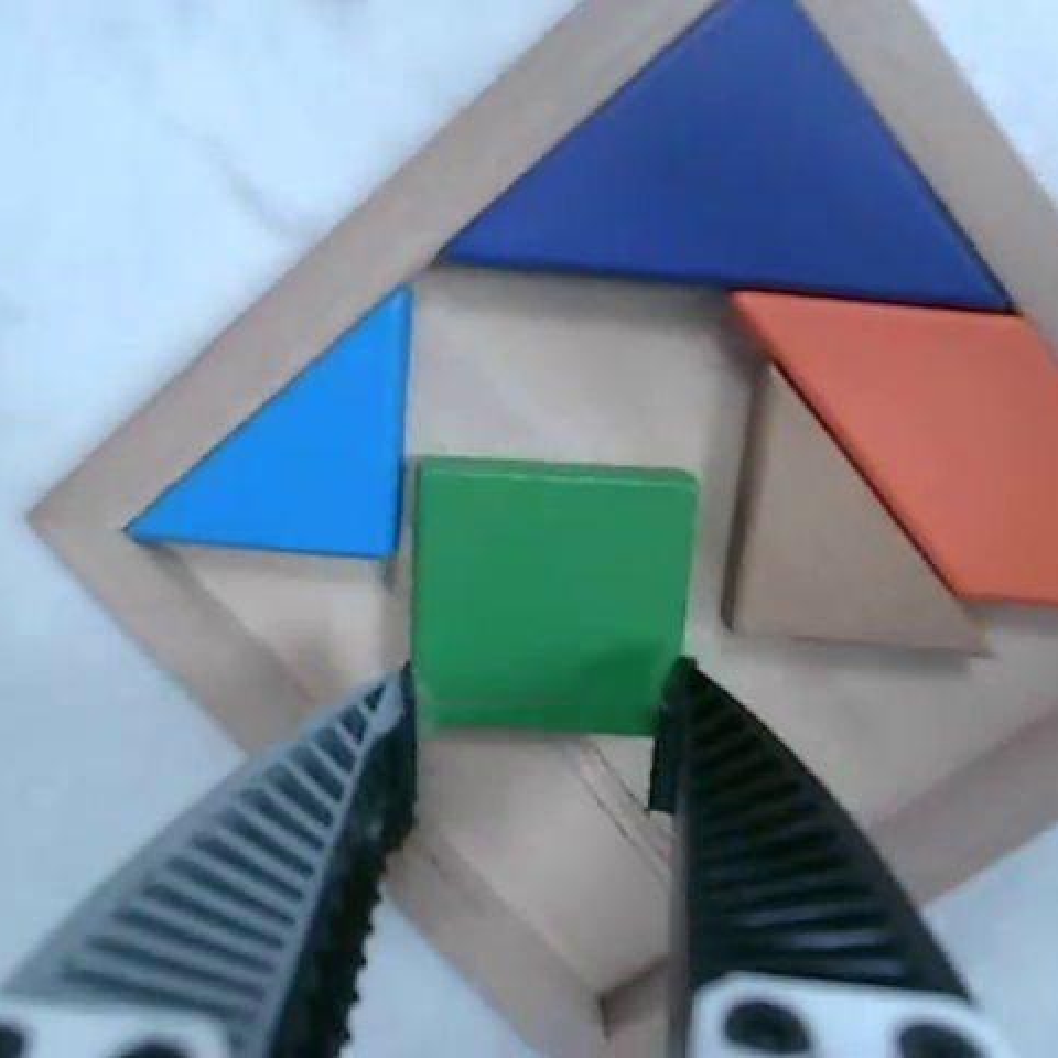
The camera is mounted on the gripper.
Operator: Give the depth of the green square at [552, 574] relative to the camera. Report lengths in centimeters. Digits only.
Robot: 13
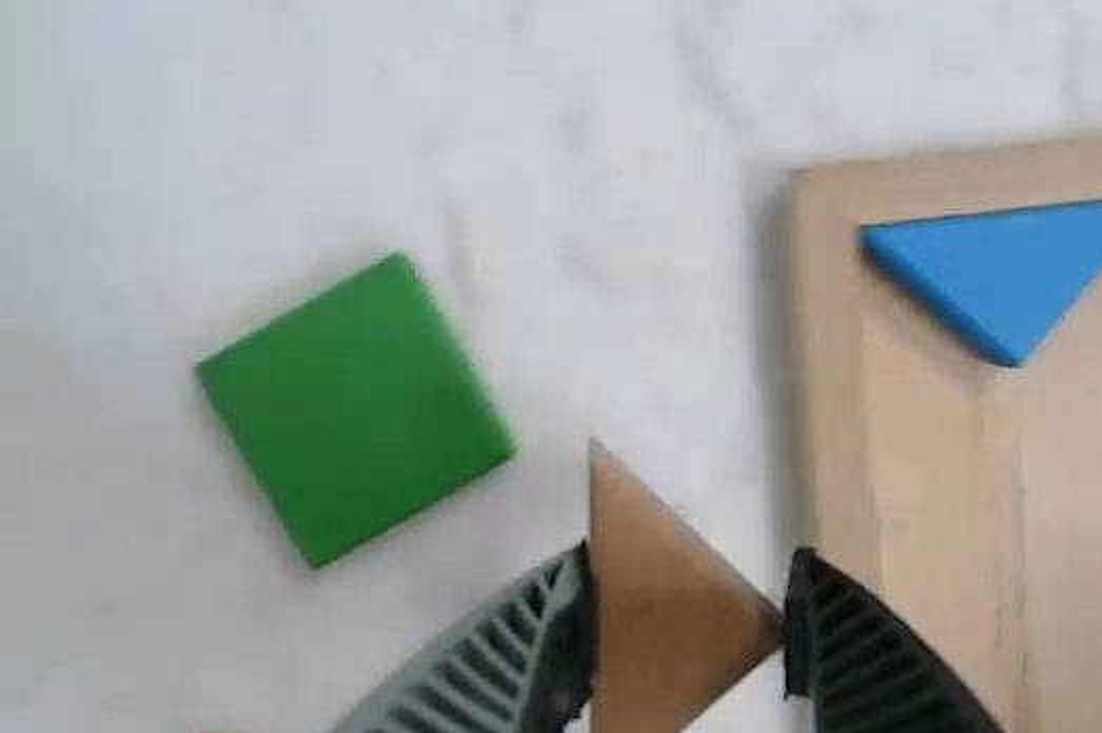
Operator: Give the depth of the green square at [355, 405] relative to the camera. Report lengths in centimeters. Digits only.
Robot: 14
